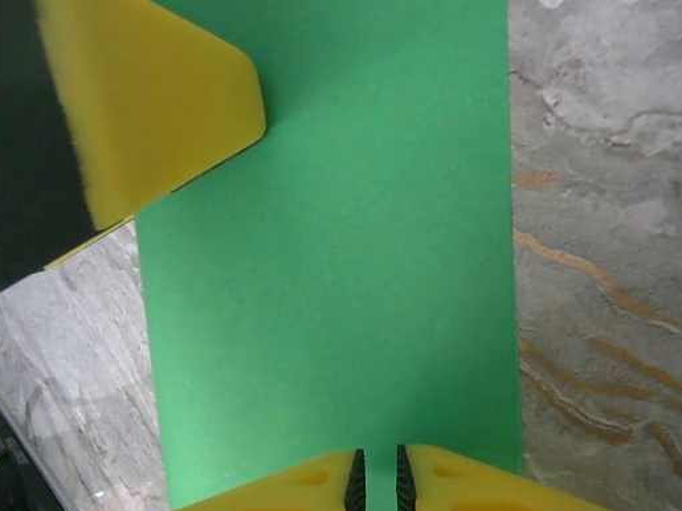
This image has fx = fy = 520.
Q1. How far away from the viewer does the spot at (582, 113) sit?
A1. About 73 mm.

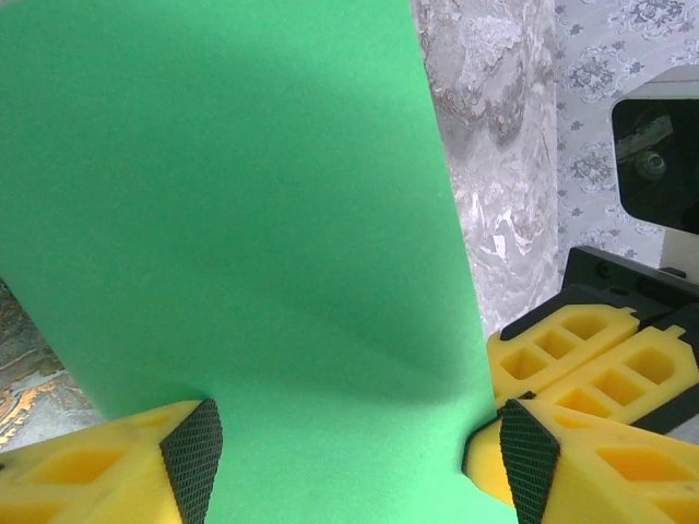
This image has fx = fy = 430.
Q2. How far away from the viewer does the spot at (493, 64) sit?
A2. About 335 mm.

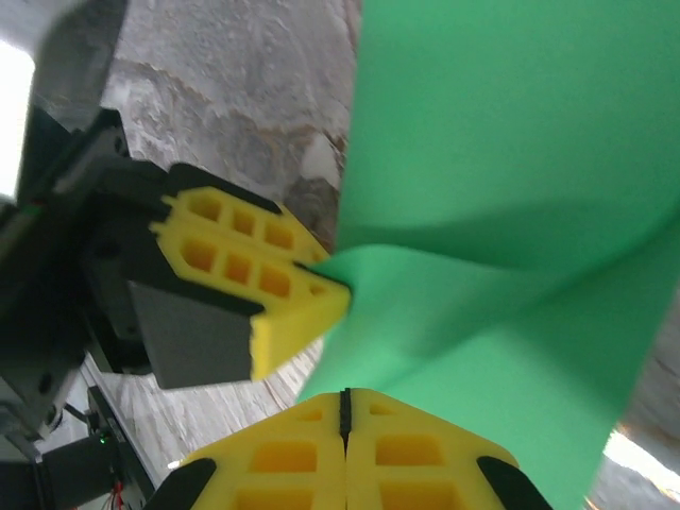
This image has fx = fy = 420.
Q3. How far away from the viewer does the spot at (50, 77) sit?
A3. About 79 mm.

